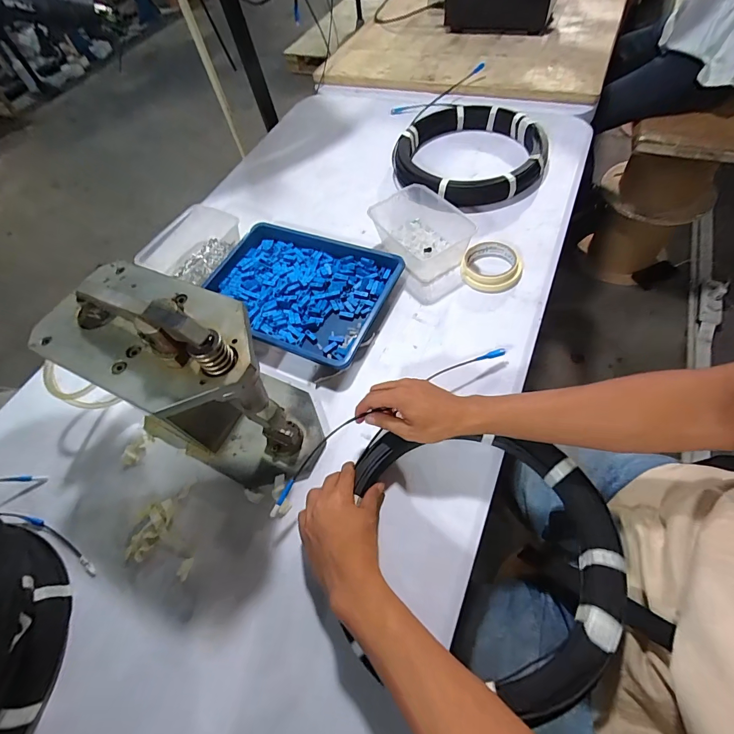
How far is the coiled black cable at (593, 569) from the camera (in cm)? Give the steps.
Edges: (379, 431), (576, 704)
True size ≈ 36.0 cm
Size in the image = √((576 - 379)² + (704 - 431)²) = 337 px
Focal length ≈ 380 px
Depth = focal length · true size / size in the image = 380 · 36.0 / 337 = 40.6 cm
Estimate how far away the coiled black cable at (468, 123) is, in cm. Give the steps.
Edges: (392, 157), (548, 157)
True size ≈ 32.5 cm
Size in the image = 548 - 392 = 156 px
Depth = focal length · true size / size in the image = 380 · 32.5 / 156 = 79.2 cm
